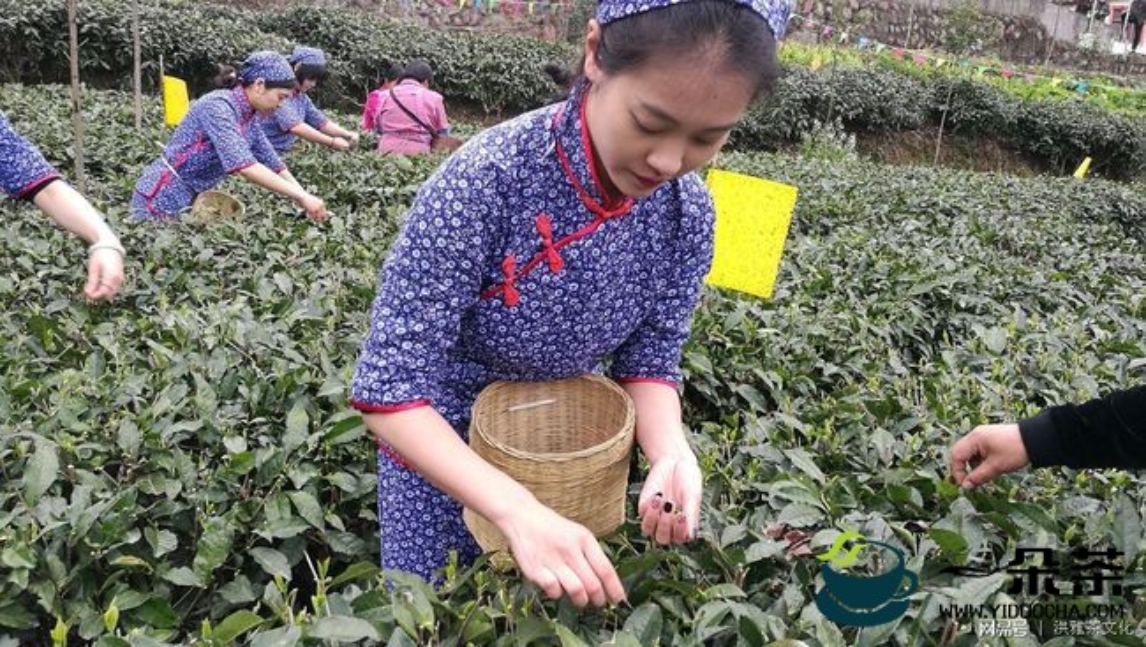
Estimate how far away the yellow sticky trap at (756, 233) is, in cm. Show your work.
Opposite edges: (751, 176), (752, 295)
True size ~ 35.0 cm
Size in the image = sqrt((752 - 751)**2 + (295 - 176)**2) = 119 px
Focal length ~ 880 px
Distance = focal length * true size / size in the image = 880 * 35.0 / 119 = 258.8 cm
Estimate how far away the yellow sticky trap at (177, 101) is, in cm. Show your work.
Opposite edges: (170, 75), (172, 127)
True size ~ 26.9 cm
Size in the image = sqrt((172 - 170)**2 + (127 - 75)**2) = 52 px
Distance = focal length * true size / size in the image = 880 * 26.9 / 52 = 455.2 cm
